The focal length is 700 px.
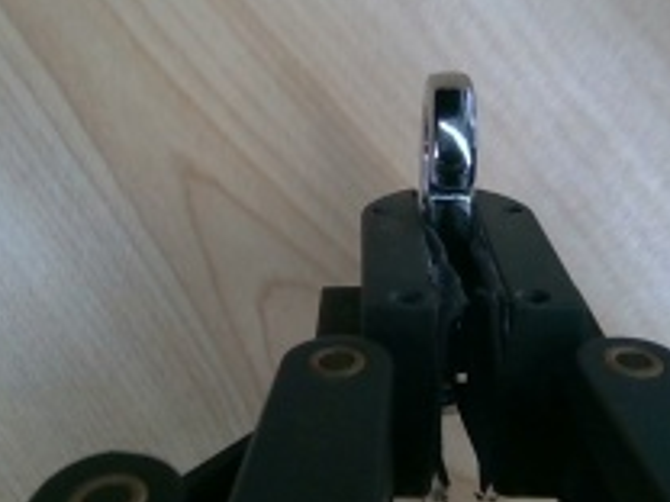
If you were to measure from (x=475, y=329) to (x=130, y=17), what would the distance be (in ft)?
0.33

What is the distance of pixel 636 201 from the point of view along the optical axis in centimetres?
13.8

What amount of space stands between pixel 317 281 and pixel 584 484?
0.258 ft

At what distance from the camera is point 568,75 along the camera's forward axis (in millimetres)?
139

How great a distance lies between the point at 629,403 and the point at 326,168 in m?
0.09

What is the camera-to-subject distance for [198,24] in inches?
5.70

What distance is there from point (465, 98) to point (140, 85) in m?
0.08

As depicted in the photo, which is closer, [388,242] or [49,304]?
[388,242]

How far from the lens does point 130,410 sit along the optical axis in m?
0.15

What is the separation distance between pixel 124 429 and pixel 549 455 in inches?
3.78

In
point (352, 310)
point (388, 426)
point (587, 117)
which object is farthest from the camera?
point (587, 117)

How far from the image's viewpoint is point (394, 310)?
80mm

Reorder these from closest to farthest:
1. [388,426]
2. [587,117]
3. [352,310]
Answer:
[388,426] → [352,310] → [587,117]

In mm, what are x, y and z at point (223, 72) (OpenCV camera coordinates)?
(-23, -37, 145)

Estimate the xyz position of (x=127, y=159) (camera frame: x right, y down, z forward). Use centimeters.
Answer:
(-4.2, -1.9, 14.7)

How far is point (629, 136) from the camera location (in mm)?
138

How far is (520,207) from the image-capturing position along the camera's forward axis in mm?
105

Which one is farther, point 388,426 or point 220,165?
point 220,165

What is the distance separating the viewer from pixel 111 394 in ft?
0.48

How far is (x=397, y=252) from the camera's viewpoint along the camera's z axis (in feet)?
0.30

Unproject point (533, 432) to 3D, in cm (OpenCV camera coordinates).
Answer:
(2.3, 2.1, 8.0)

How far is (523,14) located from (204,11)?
0.217 feet
